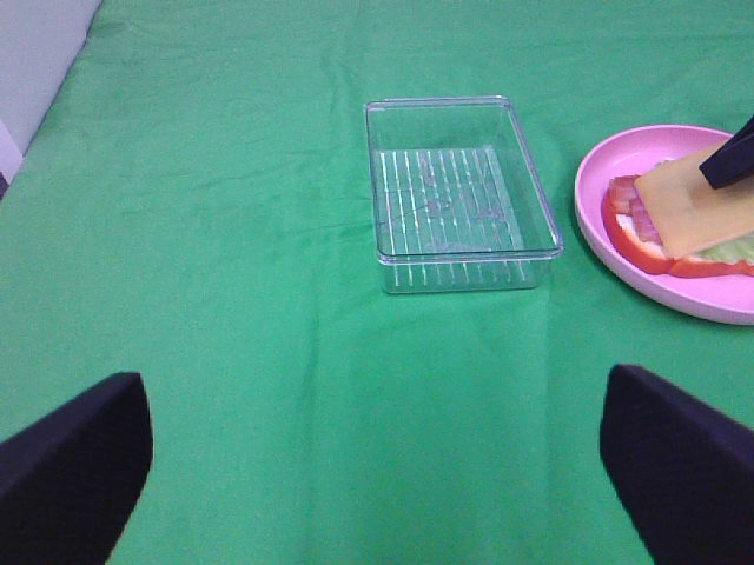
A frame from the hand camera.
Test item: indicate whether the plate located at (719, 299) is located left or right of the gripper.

Right.

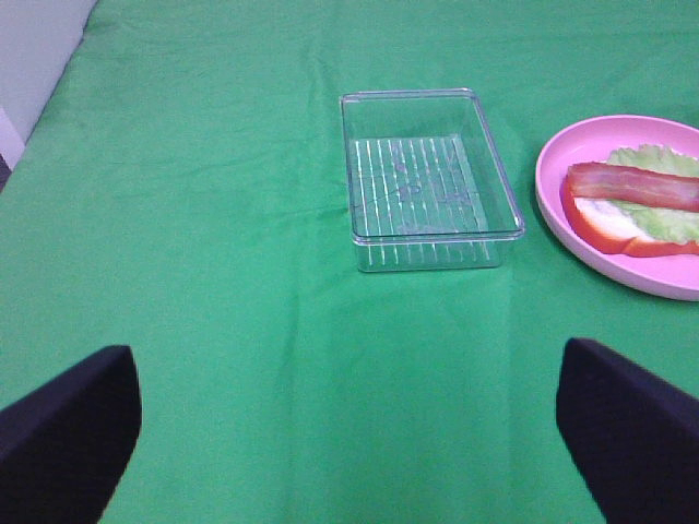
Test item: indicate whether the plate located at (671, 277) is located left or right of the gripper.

Right.

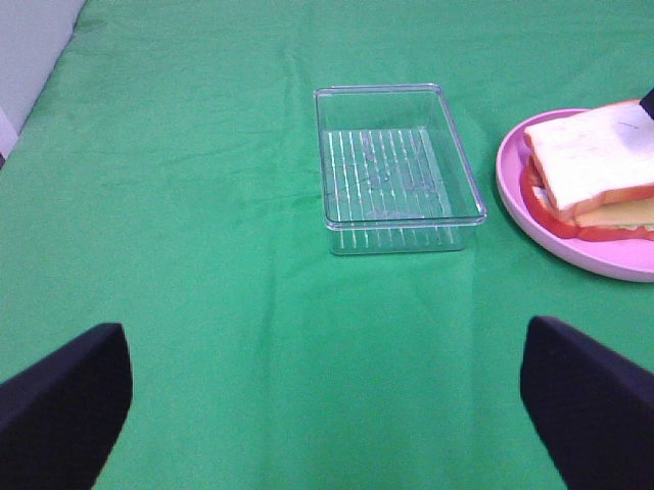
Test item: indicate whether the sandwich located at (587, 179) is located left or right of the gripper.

Right.

